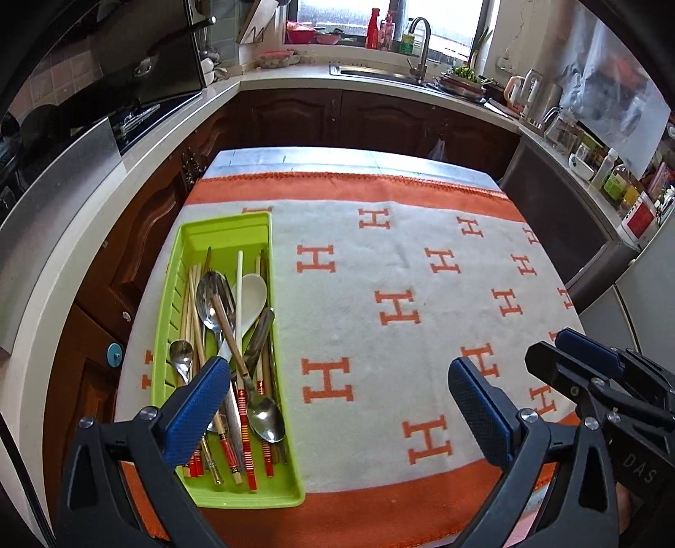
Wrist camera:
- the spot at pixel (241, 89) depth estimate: 631 mm
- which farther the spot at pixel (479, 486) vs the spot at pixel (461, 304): the spot at pixel (461, 304)
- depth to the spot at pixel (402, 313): 280 mm
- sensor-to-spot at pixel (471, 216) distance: 407 mm
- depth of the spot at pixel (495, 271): 336 mm
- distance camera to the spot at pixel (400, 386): 232 mm
